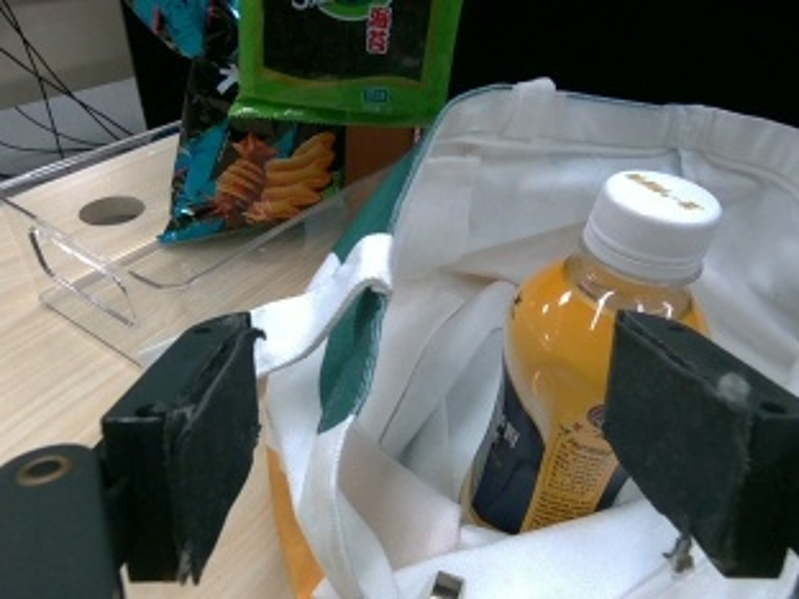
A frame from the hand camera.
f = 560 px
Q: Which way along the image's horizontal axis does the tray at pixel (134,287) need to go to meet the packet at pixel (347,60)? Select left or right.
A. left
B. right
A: B
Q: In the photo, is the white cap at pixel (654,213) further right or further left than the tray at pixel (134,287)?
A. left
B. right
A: B
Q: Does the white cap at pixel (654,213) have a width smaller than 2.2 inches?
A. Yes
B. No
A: A
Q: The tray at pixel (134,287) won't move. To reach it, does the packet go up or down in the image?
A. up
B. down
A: B
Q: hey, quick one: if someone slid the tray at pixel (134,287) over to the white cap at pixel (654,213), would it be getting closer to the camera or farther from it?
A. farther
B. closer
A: B
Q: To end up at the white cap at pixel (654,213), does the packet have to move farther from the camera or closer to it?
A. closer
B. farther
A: A
